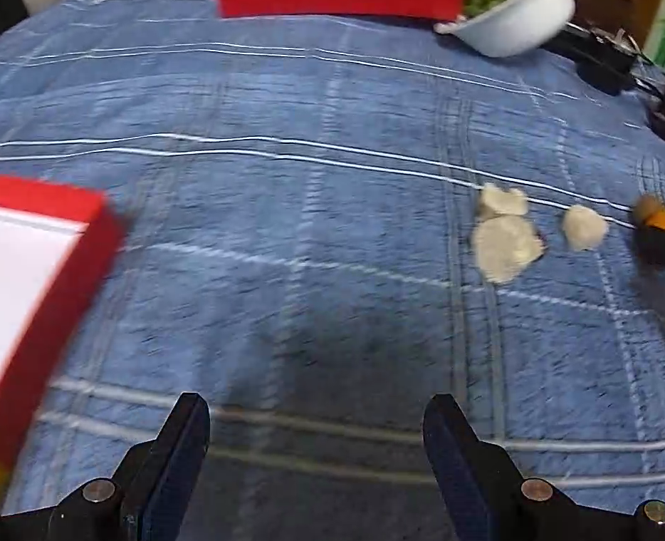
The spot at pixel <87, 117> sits twenty-five centimetres from the camera.
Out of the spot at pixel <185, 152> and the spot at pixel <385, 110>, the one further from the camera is the spot at pixel <385, 110>.
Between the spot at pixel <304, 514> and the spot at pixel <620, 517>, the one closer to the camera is the spot at pixel <620, 517>.
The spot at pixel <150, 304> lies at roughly seventeen centimetres from the camera.
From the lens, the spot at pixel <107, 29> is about thirty-five centimetres away.
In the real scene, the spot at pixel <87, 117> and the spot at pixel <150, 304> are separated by seventeen centimetres, point to point.
